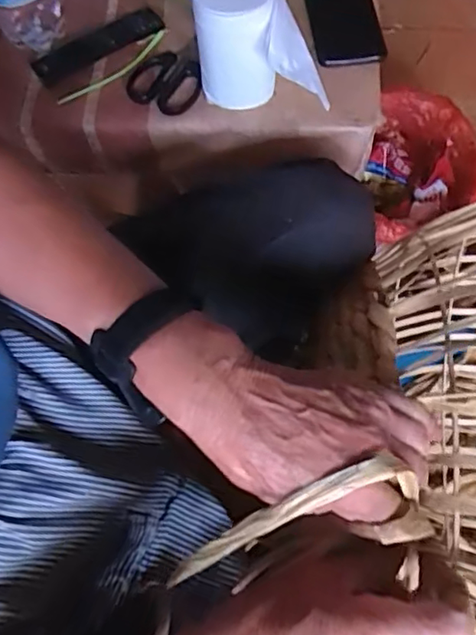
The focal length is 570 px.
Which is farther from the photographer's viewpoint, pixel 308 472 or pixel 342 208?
pixel 342 208

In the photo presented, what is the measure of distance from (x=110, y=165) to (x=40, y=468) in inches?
13.94

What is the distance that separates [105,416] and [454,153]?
625mm

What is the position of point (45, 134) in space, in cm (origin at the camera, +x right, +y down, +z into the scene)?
(-20.1, -19.4, 58.6)

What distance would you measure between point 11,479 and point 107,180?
1.205ft

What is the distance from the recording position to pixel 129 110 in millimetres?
577

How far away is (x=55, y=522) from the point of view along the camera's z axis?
406mm

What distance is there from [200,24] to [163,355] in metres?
0.32

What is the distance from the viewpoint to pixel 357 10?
0.71 metres

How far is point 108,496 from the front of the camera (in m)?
0.43

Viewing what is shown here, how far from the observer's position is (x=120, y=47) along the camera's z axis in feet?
1.92

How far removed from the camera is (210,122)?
0.57 m

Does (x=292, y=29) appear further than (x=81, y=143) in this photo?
No

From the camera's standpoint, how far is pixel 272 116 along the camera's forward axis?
559mm

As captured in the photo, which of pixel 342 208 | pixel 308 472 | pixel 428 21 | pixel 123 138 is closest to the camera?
pixel 308 472

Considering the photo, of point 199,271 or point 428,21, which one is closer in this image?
point 199,271

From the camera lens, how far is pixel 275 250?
18.08 inches

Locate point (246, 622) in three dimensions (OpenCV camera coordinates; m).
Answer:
(0.005, 0.161, 0.330)

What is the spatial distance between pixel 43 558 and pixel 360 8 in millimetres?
705

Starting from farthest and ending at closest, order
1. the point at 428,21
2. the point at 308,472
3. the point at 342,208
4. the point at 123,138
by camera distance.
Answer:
the point at 428,21
the point at 123,138
the point at 342,208
the point at 308,472

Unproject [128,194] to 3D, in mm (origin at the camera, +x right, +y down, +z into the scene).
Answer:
(-130, -147, 667)

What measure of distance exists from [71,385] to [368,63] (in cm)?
43.3

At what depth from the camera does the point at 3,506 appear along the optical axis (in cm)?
38.7
